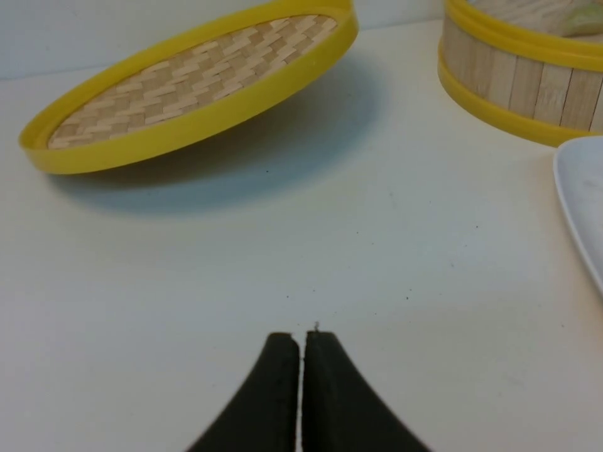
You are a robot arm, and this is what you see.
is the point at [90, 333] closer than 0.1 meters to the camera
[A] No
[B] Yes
A
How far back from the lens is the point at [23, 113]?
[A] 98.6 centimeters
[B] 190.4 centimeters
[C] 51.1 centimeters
C
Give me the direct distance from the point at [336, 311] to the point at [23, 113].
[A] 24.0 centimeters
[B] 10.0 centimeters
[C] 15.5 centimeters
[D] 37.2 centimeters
D
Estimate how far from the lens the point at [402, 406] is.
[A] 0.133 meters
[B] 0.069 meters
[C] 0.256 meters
C
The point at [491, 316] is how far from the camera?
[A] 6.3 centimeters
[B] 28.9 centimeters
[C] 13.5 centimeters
B
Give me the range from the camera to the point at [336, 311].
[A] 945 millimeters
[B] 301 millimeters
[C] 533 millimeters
B
